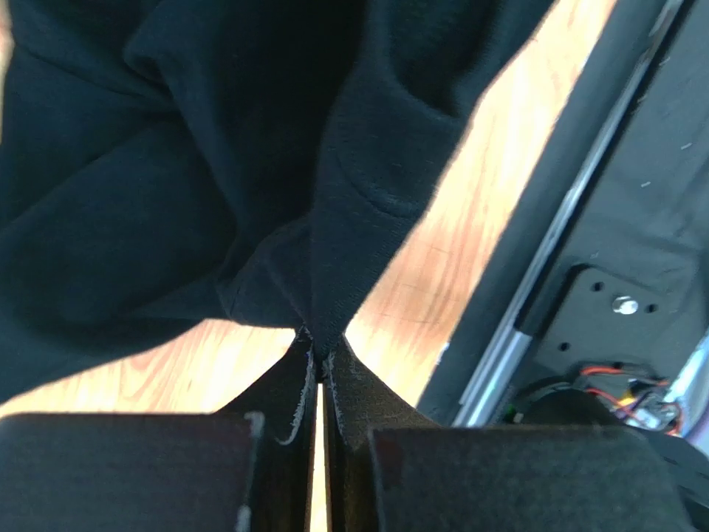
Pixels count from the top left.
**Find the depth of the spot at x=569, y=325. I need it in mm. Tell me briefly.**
Approximately 292 mm.

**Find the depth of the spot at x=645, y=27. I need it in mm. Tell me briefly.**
Approximately 263 mm.

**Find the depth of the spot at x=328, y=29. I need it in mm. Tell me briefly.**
Approximately 216 mm.

